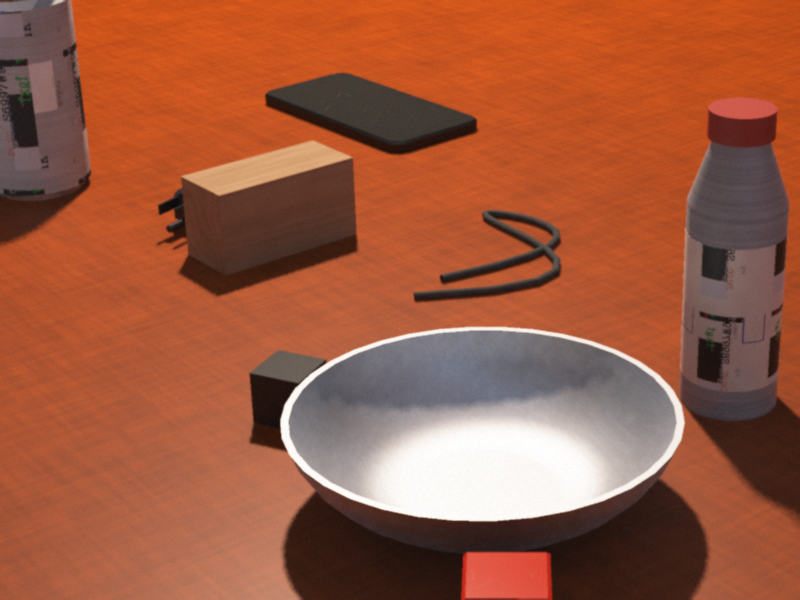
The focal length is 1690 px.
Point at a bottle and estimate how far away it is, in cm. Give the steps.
Position in the image: (734, 266)
Endpoints: (727, 419), (743, 98)
Apparent span = √((743 − 727)² + (419 − 98)²) = 321 px
Actual span ≈ 14.9 cm
Distance = focal length × actual span / apparent span = 1690 × 14.9 / 321 = 78.4 cm
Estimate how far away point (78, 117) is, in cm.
107.3
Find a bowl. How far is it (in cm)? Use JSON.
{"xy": [482, 436], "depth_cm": 77.0}
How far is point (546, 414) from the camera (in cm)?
77.0
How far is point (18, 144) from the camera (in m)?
1.055
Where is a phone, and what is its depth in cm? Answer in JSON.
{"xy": [371, 112], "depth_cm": 119.1}
